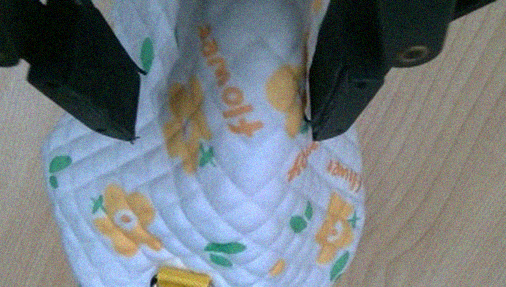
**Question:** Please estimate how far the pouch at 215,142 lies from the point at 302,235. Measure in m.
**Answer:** 0.048

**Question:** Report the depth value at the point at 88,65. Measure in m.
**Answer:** 0.075

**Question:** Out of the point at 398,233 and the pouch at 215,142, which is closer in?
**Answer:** pouch at 215,142

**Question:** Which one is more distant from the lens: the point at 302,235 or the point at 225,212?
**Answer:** point at 302,235

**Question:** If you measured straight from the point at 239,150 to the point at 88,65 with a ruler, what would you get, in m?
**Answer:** 0.040

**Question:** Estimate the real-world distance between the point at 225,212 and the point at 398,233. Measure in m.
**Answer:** 0.144

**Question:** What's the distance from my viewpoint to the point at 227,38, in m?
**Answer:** 0.077

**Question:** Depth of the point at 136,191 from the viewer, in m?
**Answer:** 0.098

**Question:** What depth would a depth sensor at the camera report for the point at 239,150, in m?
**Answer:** 0.081

